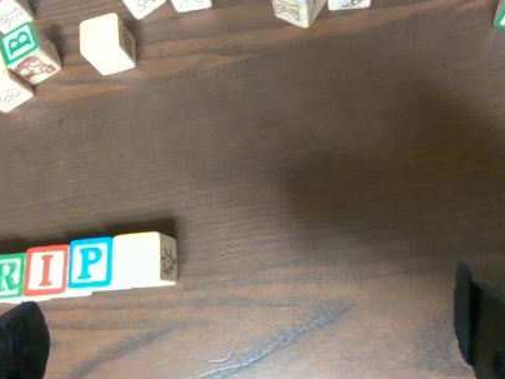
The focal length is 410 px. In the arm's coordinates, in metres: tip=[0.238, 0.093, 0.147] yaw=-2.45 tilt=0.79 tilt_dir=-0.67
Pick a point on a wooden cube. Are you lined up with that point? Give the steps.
Wooden cube: at (1, 3)
Where the gripper would land if lowered vertically: (297, 329)
Offset right in the image ~ -0.225 m
Offset up in the image ~ 0.244 m
Image right, in the arm's axes = (cos(yaw), sin(yaw)) = (cos(-2.45), sin(-2.45)) = (-0.770, -0.638)
Image up, in the arm's axes = (-sin(yaw), cos(yaw)) = (0.638, -0.770)
Move = offset right * image right + offset up * image up = -0.225 * (-0.770, -0.638) + 0.244 * (0.638, -0.770) = (0.329, -0.044) m
New position = tip + move = (0.238, 0.093) + (0.329, -0.044) = (0.567, 0.049) m
Distance to move = sqrt(0.329**2 + (-0.044)**2) = 0.332 m
Lined up (within 0.02 m)? 0.332 >= 0.02, so no
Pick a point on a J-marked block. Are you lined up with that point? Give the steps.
J-marked block: at (106, 39)
Where the gripper would land if lowered vertically: (297, 329)
Offset right in the image ~ -0.126 m
Offset up in the image ~ 0.194 m
Image right, in the arm's axes = (cos(yaw), sin(yaw)) = (cos(-2.45), sin(-2.45)) = (-0.770, -0.638)
Image up, in the arm's axes = (-sin(yaw), cos(yaw)) = (0.638, -0.770)
Move = offset right * image right + offset up * image up = -0.126 * (-0.770, -0.638) + 0.194 * (0.638, -0.770) = (0.221, -0.069) m
New position = tip + move = (0.238, 0.093) + (0.221, -0.069) = (0.459, 0.024) m
Distance to move = sqrt(0.221**2 + (-0.069)**2) = 0.232 m
Lined up (within 0.02 m)? 0.232 >= 0.02, so no
